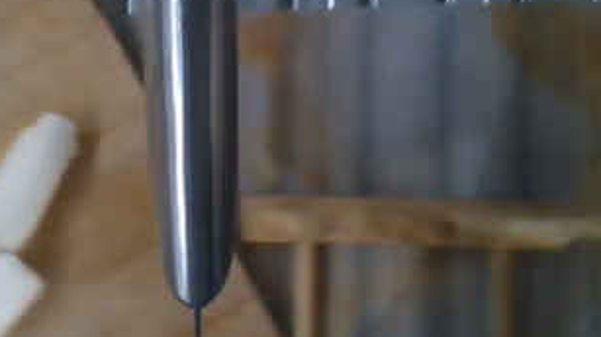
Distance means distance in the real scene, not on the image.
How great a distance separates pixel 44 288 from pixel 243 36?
5.80 inches

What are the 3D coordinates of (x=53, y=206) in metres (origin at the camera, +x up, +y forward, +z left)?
(-0.017, 0.374, 0.106)

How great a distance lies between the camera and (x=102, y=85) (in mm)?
379

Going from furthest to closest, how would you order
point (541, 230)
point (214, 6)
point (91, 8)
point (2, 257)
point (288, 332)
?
1. point (541, 230)
2. point (288, 332)
3. point (91, 8)
4. point (2, 257)
5. point (214, 6)

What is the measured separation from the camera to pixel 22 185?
35.4cm

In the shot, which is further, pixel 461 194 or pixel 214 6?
pixel 461 194

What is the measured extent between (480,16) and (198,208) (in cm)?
32.2

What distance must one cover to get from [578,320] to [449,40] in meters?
0.151

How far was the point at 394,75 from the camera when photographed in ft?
1.422

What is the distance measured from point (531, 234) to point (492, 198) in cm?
2.4

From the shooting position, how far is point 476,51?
0.444 metres

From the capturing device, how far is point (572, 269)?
45.3 centimetres

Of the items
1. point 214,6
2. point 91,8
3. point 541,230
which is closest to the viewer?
point 214,6

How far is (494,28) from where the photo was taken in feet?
1.464

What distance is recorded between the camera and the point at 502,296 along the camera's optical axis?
442mm

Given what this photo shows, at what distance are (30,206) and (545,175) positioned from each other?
0.818 ft

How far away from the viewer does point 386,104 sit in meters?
0.432

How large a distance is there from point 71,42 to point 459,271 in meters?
0.213

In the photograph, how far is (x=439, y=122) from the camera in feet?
1.439

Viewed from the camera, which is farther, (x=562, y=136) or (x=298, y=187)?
(x=562, y=136)

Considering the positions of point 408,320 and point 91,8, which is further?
point 408,320

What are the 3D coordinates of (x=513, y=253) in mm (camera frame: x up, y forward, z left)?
(-41, 445, -103)

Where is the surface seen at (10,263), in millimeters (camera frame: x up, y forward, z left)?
(-39, 353, 118)
